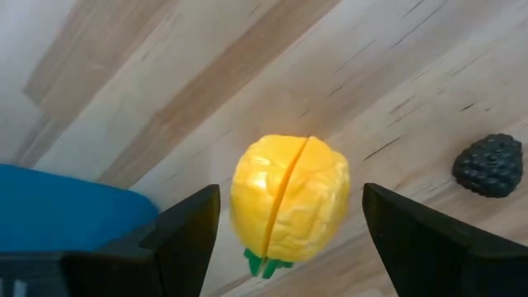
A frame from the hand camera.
<question>distance from fingertips to the bumpy blackberry seen at <488, 165>?
(a) 4.5 centimeters
(b) 8.1 centimeters</question>
<answer>(b)</answer>
<question>The ridged yellow lemon seen at <288, 205>, left or right of the fingertips, and how much?</question>
<answer>0.4 centimeters left</answer>
